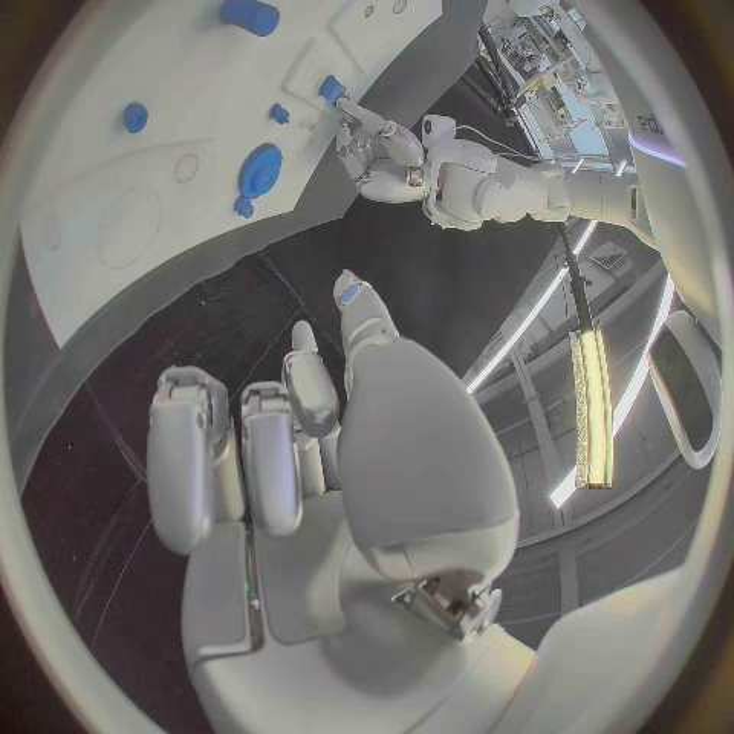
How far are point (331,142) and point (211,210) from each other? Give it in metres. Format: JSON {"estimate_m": 0.226}
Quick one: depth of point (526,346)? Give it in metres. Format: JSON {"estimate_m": 2.658}
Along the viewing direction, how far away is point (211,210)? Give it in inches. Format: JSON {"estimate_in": 6.7}
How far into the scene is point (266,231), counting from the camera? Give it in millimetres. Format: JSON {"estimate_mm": 334}
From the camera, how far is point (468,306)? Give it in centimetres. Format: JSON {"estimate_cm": 116.1}
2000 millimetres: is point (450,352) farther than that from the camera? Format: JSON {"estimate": false}
